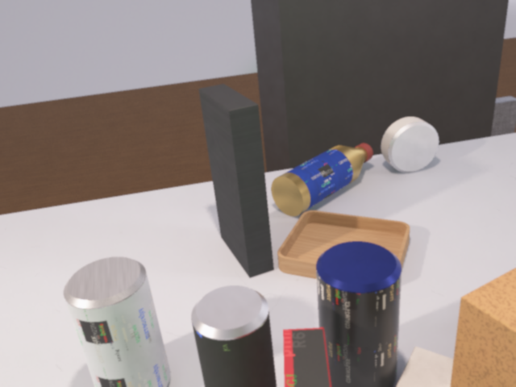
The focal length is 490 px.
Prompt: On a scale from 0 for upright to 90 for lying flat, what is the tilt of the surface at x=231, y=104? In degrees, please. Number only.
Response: 90

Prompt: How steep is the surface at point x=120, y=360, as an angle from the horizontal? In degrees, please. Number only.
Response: 90

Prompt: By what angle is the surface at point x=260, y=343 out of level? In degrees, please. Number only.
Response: 90

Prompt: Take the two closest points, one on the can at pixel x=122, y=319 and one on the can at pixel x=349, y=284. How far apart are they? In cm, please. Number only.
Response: 13.8

